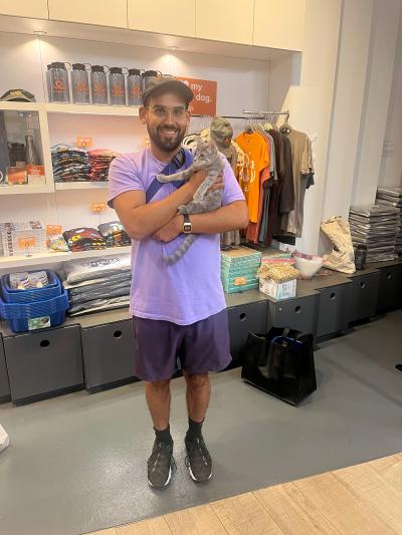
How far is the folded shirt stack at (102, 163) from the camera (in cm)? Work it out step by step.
Endpoints: (102, 149), (102, 181)
True size: about 19.1 cm
Apparent size = 181 - 149 = 32 px
Focal length: about 410 px
Distance from the camera = focal length * true size / apparent size = 410 * 19.1 / 32 = 244.7 cm
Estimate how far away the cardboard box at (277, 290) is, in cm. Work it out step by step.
Endpoints: (258, 289), (296, 289)
True size: about 25.5 cm
Apparent size = 296 - 258 = 38 px
Distance from the camera = focal length * true size / apparent size = 410 * 25.5 / 38 = 275.1 cm
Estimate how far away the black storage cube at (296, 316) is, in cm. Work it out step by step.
Endpoints: (267, 313), (318, 313)
True size: about 34.7 cm
Apparent size = 318 - 267 = 51 px
Distance from the camera = focal length * true size / apparent size = 410 * 34.7 / 51 = 279.0 cm
